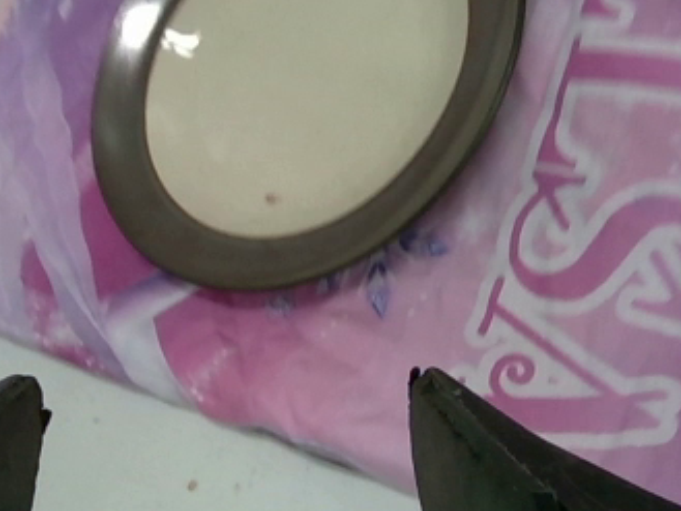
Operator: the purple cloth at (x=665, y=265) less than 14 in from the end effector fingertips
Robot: yep
